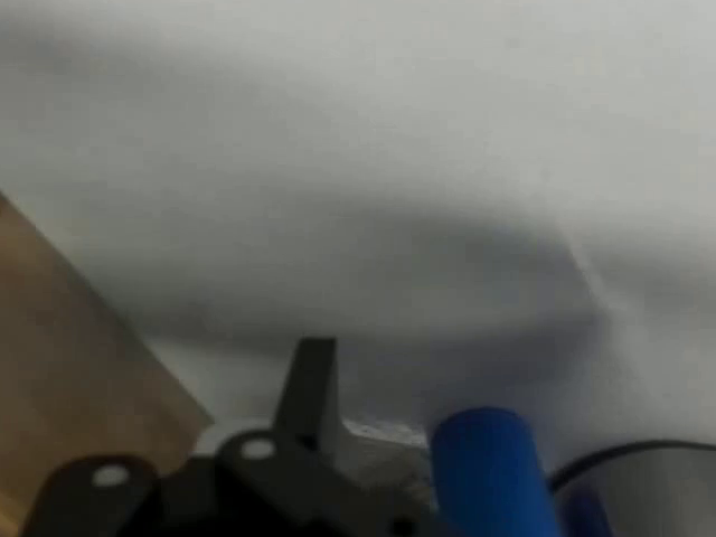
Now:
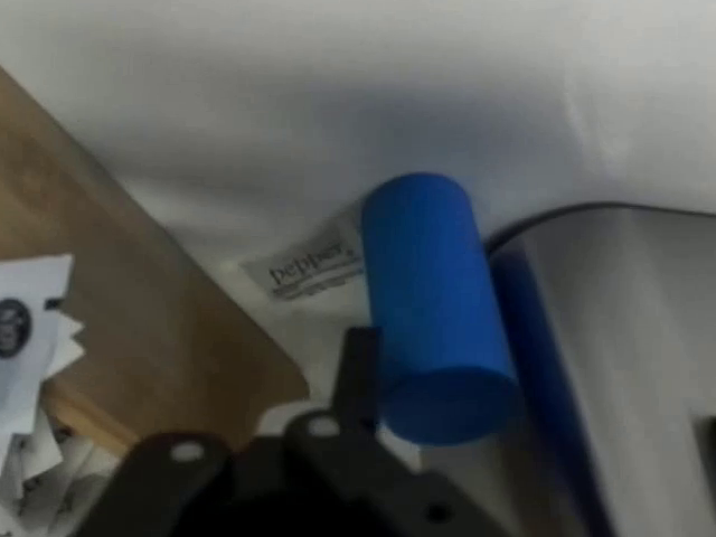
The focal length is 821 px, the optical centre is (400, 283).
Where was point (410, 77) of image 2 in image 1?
[490, 340]
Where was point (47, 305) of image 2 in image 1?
out of view
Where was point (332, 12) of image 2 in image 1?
[427, 291]
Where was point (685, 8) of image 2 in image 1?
out of view
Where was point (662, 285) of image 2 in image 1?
out of view
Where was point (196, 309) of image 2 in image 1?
out of view
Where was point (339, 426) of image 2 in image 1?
on the gripper
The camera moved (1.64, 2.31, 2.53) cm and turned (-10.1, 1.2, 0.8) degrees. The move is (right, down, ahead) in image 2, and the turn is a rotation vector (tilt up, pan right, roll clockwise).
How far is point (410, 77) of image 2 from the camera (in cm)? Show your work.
Match in image 1: (490, 340)
Lens distortion: small
With the camera's turn undone = (490, 340) rotated by (10.1, -1.2, -0.8) degrees = (473, 194)
Shift in y = 194 − 77 = 117 px
Pixels from centre = 194 − 283 = -89 px
Depth = (focal length × move down − pixels from centre × move ahead) ÷ shift = (821 × 2.31 − (-89) × 2.53) ÷ 117 = (1896.51 − (-225.17)) ÷ 117 = 2121.68 ÷ 117 = 18.1 cm
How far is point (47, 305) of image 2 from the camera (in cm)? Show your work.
Match in image 1: out of view, so can't triangulate
Estimated depth ≈ 12.8 cm
